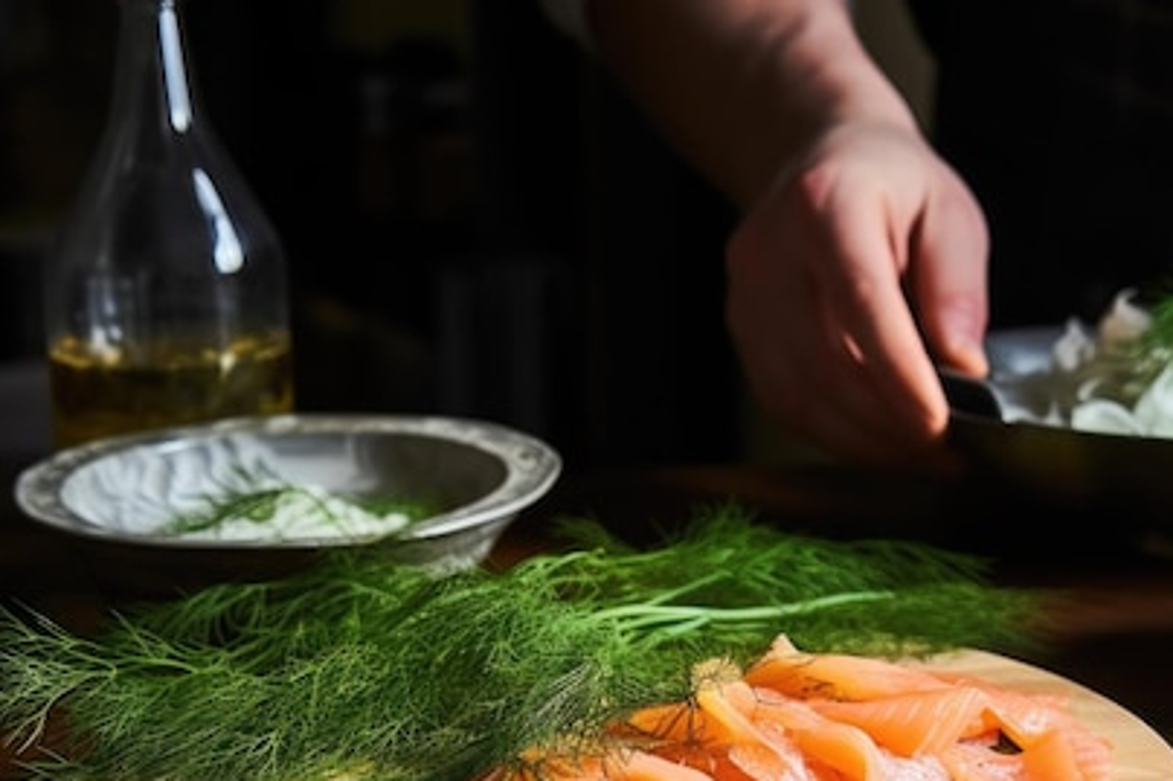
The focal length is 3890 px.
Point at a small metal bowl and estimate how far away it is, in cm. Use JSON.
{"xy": [274, 457], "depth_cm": 129.0}
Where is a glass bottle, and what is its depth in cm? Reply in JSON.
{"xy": [161, 248], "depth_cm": 133.3}
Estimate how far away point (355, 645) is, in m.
1.091
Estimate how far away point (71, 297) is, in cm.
132.8
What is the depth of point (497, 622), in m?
1.086
